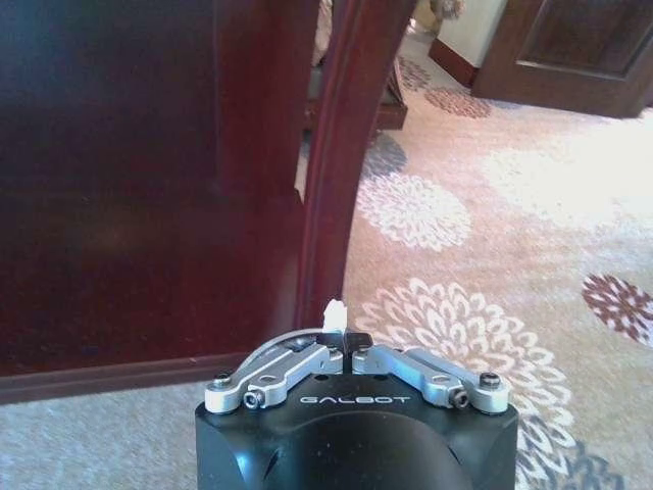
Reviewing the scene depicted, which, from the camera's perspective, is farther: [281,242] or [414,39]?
[414,39]

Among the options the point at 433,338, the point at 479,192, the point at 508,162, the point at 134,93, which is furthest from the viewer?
the point at 508,162

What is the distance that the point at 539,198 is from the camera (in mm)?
1269

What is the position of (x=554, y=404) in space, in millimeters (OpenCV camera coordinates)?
(432, 295, 741)

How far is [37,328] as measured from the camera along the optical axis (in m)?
0.639

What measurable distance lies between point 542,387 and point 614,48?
66.62 inches

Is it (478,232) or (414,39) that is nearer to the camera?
(478,232)

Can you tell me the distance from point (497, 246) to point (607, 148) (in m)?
1.012

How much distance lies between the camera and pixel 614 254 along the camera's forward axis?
3.646 feet

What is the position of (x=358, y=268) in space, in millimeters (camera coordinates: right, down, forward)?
(81, 49, 918)

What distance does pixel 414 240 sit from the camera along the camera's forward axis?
1019mm

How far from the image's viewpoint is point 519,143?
154.2 cm

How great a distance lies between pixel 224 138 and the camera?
2.678 ft

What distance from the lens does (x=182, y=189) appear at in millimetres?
850

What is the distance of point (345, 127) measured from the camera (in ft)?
1.537

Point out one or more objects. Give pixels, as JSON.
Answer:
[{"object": "small white paper scrap", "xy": [334, 313]}]

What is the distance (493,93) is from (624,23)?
544mm

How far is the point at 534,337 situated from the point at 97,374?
83.9cm
